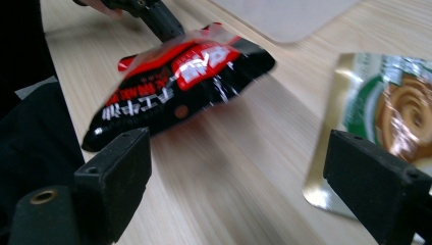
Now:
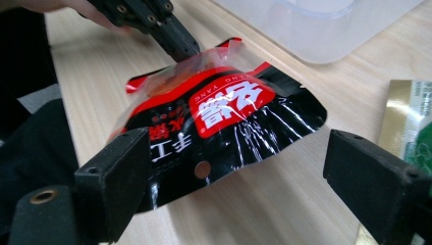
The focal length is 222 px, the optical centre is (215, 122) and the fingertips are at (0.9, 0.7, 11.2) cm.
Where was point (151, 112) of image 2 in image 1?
[140, 76]
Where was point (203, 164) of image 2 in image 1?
[182, 108]
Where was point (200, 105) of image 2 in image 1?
[180, 67]
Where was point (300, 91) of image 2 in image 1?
[258, 50]
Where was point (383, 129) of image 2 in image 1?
[332, 91]
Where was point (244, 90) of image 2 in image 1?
[216, 52]
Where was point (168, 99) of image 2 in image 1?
[154, 65]
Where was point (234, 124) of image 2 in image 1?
[208, 77]
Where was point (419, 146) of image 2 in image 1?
[357, 101]
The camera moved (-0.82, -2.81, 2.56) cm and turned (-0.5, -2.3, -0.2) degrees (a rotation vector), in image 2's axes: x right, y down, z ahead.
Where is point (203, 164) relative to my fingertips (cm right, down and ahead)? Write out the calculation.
Same point in image 1: (182, 108)
Lens distortion: small
Without the rotation = (182, 108) rotated by (0.5, 2.3, 0.2) degrees = (191, 106)
Disparity in y = 106 − 164 = -58 px
Pixels from centre = 106 − 122 = -16 px
Depth = (focal length × move down − pixels from centre × move ahead) ÷ disparity = (222 × (-2.81) − (-16) × 2.56) ÷ (-58) = (-623.82 − (-40.96)) ÷ (-58) = -582.86 ÷ (-58) = 10.0 cm
Right of the camera = (x − centre x) × depth ÷ focal length = (203 − 215) × 10.0 ÷ 222 = -0.5 cm
Down from the camera = (y − centre y) × depth ÷ focal length = (164 − 122) × 10.0 ÷ 222 = 1.9 cm
Offset = (right, down, depth) − fingertips = (-0.5, 1.9, 10.0) − (0.9, 0.7, 11.2) = (-1.4, 1.2, -1.2) cm
If I closed now, would that point be between the fingertips? yes
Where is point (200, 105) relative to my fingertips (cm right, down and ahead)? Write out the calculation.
Same point in image 1: (180, 67)
Lens distortion: small
Without the rotation = (180, 67) rotated by (0.5, 2.3, 0.2) degrees = (189, 65)
Disparity in y = 65 − 105 = -40 px
Pixels from centre = 65 − 122 = -57 px
Depth = (focal length × move down − pixels from centre × move ahead) ÷ disparity = (222 × (-2.81) − (-57) × 2.56) ÷ (-40) = (-623.82 − (-145.92)) ÷ (-40) = -477.9 ÷ (-40) = 11.9 cm
Right of the camera = (x − centre x) × depth ÷ focal length = (200 − 215) × 11.9 ÷ 222 = -0.8 cm
Down from the camera = (y − centre y) × depth ÷ focal length = (105 − 122) × 11.9 ÷ 222 = -0.9 cm
Offset = (right, down, depth) − fingertips = (-0.8, -0.9, 11.9) − (0.9, 0.7, 11.2) = (-1.7, -1.6, 0.7) cm
If I closed now, would that point be between the fingertips? maybe
